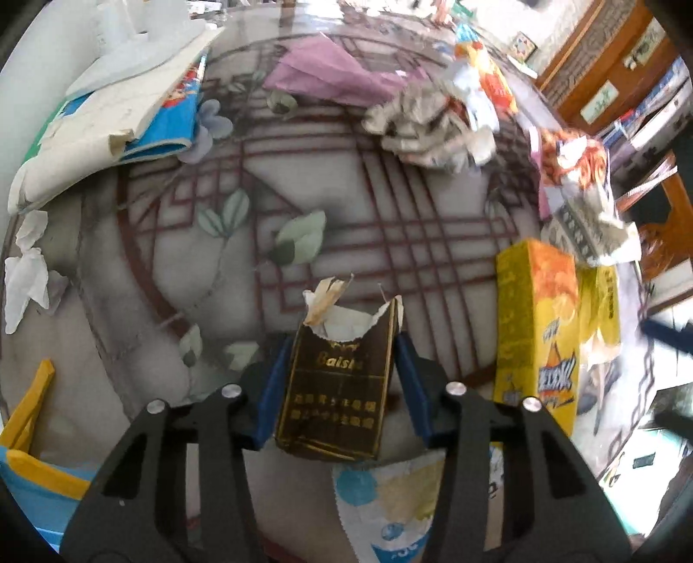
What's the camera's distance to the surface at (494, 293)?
approximately 16.3 cm

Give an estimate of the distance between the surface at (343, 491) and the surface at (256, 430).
approximately 9.1 cm

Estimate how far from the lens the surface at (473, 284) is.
approximately 16.3 cm

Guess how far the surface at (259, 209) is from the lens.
approximately 15.5 cm

